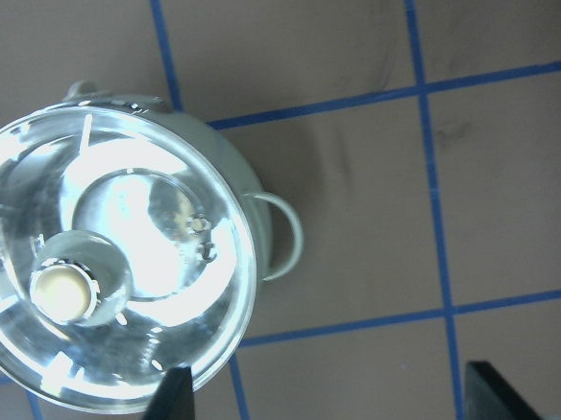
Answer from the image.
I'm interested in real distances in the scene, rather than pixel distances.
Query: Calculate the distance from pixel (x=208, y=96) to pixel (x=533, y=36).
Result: 32.4 centimetres.
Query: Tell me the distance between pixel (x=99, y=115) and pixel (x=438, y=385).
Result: 44.4 centimetres.
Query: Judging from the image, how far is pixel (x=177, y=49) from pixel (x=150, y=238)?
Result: 18.8 centimetres.
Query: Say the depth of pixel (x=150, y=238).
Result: 41.0 centimetres.
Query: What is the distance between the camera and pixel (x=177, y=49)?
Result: 44.0 centimetres.
